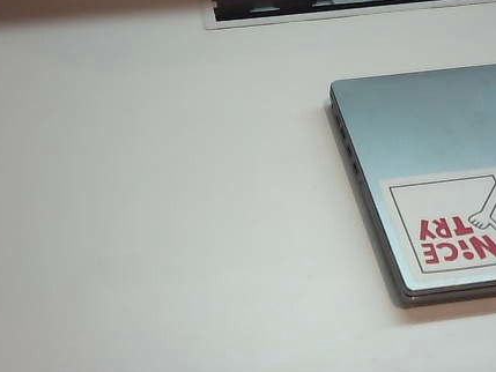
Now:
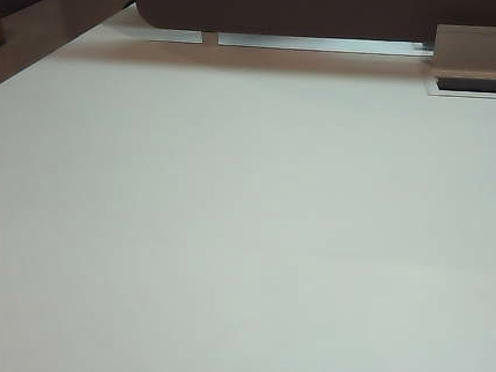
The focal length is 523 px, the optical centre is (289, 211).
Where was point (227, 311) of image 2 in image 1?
out of view
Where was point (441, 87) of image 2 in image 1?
[218, 16]
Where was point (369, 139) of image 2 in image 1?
[138, 110]
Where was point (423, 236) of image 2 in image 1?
[192, 237]
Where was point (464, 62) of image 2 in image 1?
out of view
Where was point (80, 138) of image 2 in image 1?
out of view
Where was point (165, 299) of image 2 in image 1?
out of view
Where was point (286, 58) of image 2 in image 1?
out of view
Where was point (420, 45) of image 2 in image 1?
out of view
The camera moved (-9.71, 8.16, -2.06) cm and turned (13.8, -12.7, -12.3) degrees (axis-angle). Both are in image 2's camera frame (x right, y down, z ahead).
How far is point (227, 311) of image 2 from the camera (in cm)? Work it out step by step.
In image 1: out of view, so can't triangulate
Depth by eye ≈ 31.4 cm
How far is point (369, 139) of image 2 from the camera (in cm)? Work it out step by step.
In image 1: (138, 110)
Lens distortion: small
With the camera's turn undone = (138, 110) rotated by (-13.8, 12.7, 12.3) degrees = (270, 222)
Parallax in x = 270 - 369 = -99 px
Pixels from centre = 270 - 289 = -19 px
Depth = (focal length * move right - pixels from centre * move ahead) / parallax = (523 * (-9.71) - (-19) * (-2.06)) / (-99) = (-5078.33 - 39.14) / (-99) = -5117.47 / (-99) = 51.7 cm
